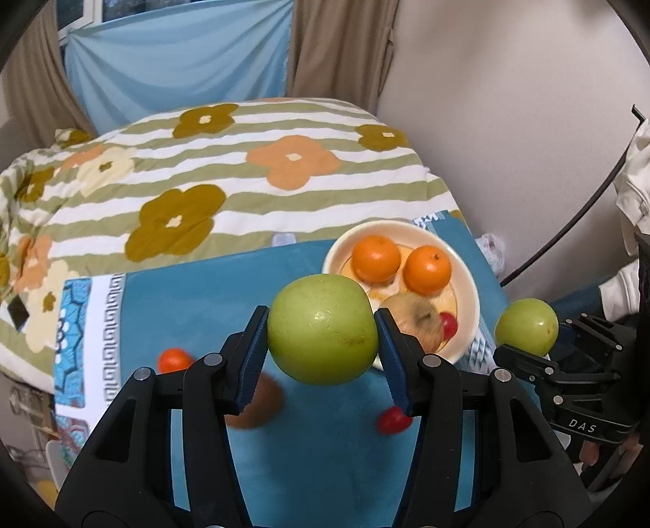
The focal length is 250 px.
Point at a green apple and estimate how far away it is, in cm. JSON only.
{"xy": [321, 328], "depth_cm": 8.7}
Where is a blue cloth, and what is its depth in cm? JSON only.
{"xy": [195, 309], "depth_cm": 24.9}
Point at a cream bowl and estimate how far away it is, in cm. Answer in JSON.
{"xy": [467, 284], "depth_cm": 28.5}
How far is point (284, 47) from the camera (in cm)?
101.5
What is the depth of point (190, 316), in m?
0.243
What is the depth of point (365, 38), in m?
0.947
